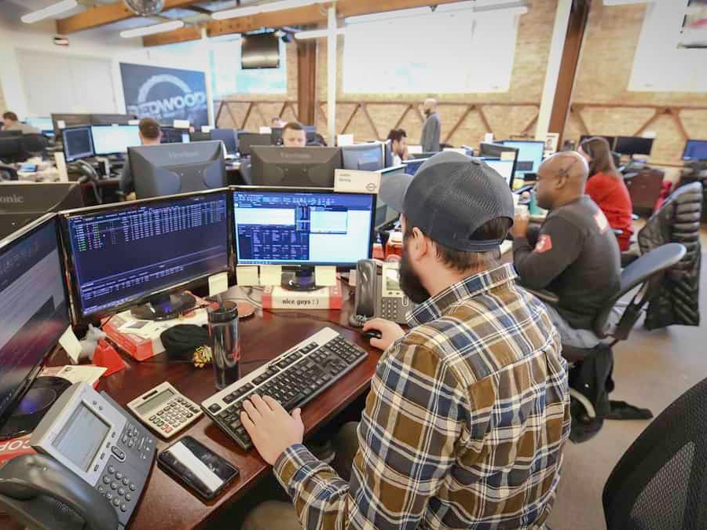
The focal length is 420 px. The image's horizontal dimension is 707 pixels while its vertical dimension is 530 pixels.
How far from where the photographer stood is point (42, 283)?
100 centimetres

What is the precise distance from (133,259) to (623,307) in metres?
3.47

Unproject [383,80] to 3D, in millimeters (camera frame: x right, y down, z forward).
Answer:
(645, -4007, 9218)

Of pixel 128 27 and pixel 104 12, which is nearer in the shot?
pixel 104 12

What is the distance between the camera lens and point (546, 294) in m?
2.25

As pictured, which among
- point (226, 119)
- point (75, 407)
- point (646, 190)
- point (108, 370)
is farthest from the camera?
point (226, 119)

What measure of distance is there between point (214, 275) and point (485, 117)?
8.03m

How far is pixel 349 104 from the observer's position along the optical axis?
9.79 metres

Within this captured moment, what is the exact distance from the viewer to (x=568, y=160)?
224 cm

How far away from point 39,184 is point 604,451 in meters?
2.67

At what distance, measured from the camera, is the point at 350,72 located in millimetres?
9543

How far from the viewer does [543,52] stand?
756 cm

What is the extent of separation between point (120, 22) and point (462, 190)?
441 inches

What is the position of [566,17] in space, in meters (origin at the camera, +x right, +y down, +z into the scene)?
(3.10, -3.60, 6.28)

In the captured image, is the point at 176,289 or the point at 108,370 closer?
the point at 108,370

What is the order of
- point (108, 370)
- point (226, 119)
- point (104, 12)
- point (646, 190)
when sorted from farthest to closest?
point (226, 119)
point (104, 12)
point (646, 190)
point (108, 370)

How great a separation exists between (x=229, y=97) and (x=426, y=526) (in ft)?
41.1

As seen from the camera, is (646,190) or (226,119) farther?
(226,119)

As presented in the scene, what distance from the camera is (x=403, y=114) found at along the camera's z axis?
9.15m

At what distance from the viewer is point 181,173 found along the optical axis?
6.64ft

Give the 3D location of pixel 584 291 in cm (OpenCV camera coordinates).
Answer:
(115, 13, 214)

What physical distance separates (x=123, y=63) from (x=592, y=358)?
10924 millimetres

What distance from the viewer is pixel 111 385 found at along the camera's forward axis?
43.3 inches
